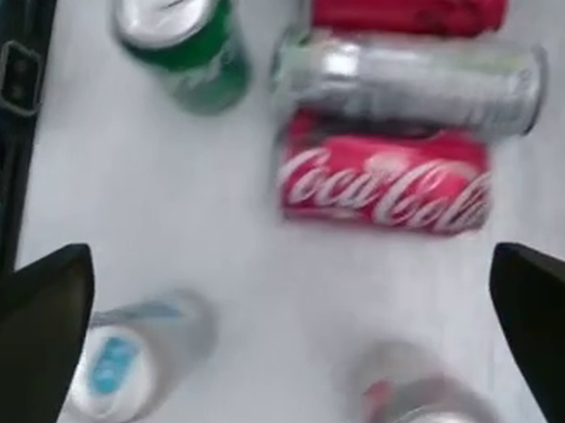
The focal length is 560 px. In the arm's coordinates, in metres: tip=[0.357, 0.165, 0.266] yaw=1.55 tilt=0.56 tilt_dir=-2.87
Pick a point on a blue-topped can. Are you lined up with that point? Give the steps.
Blue-topped can: at (122, 360)
Going straight down, the gripper lands at: (332, 278)
Gap right in the image ~ -0.088 m
Gap up in the image ~ -0.036 m
Image right, in the arm's axes = (cos(yaw), sin(yaw)) = (cos(1.55), sin(1.55)) = (0.021, 1.000)
Image up, in the arm's axes = (-sin(yaw), cos(yaw)) = (-1.000, 0.021)
Move = gap right * image right + gap up * image up = -0.088 * (0.021, 1.000) + (-0.036) * (-1.000, 0.021) = (0.034, -0.089) m
Goal = tip + move = (0.357, 0.165) + (0.034, -0.089) = (0.391, 0.076) m
Distance to move = sqrt(0.034**2 + (-0.089)**2) = 0.095 m
Lined up (within 0.02 m)? 0.095 >= 0.02, so no
